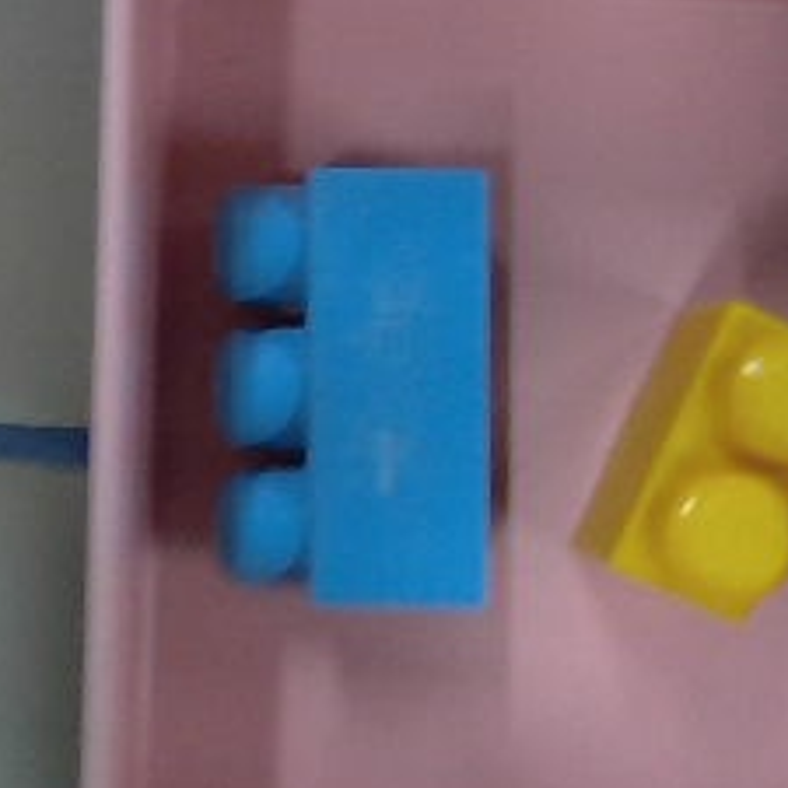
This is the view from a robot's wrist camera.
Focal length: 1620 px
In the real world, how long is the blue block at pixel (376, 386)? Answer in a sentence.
Tip to tip, the blue block at pixel (376, 386) measures about 0.094 m.
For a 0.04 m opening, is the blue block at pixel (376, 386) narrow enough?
No.
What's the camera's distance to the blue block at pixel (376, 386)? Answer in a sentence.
In camera coordinates, the blue block at pixel (376, 386) has a depth of 0.349 m.
